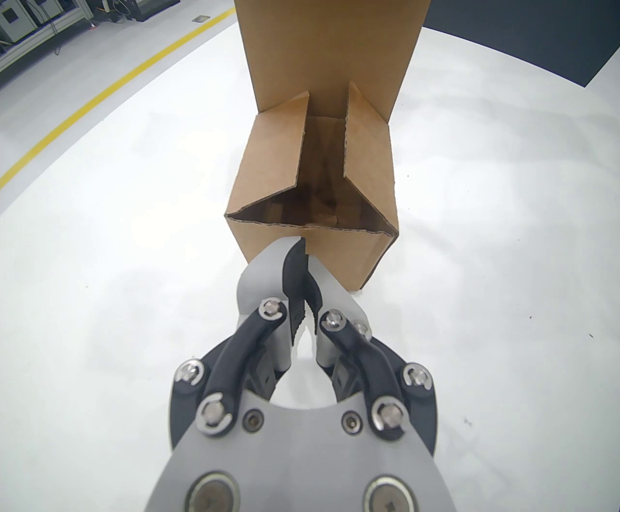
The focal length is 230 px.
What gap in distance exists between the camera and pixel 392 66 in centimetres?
12.3

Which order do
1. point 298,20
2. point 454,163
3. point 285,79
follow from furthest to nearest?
point 454,163
point 285,79
point 298,20

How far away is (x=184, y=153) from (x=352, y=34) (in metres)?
0.203

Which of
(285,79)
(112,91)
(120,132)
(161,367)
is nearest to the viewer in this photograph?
(285,79)

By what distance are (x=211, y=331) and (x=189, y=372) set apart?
10.5 cm

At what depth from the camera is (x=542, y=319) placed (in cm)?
16.8

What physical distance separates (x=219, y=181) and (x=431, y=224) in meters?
0.200

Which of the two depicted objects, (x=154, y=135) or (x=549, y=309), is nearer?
(x=549, y=309)

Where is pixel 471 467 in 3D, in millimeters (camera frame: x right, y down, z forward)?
(98, 128, 129)

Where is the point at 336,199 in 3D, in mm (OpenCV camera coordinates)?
(23, -49, 200)

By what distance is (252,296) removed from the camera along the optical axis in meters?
0.092

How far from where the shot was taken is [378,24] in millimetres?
105

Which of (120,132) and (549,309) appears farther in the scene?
(120,132)

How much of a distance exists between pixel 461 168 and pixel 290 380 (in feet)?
0.815

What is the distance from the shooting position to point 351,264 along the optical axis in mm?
131

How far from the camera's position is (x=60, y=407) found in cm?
14.1

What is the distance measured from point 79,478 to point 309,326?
182 millimetres

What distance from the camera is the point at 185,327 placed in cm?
16.6

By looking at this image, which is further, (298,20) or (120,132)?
(120,132)

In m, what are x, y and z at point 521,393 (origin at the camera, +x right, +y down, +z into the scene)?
(0.142, 0.092, 0.146)

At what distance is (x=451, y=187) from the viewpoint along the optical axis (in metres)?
0.220

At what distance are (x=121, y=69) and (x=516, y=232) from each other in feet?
7.736

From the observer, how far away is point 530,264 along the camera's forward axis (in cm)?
18.7
